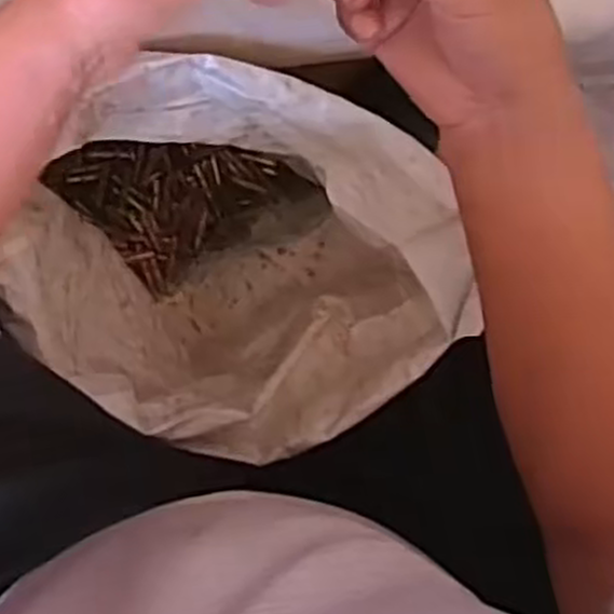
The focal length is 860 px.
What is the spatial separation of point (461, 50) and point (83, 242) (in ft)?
0.979

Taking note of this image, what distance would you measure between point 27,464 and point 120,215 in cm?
35.8

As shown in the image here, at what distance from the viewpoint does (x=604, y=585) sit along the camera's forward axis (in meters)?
0.465

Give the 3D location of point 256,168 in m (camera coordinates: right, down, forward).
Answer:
(-0.052, -0.142, 0.882)

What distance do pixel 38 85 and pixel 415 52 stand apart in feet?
0.619

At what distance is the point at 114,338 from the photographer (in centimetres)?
63.1

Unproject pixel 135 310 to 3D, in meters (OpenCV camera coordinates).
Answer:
(-0.133, 0.002, 0.662)

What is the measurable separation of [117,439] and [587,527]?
0.844ft

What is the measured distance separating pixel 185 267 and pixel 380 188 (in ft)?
1.131

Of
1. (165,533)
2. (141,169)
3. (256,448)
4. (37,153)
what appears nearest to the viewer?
(37,153)

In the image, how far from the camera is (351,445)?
556 millimetres

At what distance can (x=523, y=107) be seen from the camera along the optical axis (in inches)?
16.11

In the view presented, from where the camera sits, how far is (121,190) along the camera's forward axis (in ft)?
2.617

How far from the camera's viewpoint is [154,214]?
2.666 feet

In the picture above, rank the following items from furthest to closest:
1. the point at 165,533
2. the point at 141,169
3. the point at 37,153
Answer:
the point at 141,169 → the point at 165,533 → the point at 37,153

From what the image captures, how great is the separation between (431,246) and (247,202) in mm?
395

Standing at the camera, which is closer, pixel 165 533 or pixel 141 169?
pixel 165 533

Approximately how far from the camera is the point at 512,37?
1.302ft

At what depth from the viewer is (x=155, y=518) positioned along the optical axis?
0.438m

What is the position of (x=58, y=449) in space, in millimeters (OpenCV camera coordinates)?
(-144, 82, 500)

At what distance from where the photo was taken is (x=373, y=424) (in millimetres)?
552

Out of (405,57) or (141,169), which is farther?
(141,169)

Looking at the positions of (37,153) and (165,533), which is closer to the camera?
(37,153)
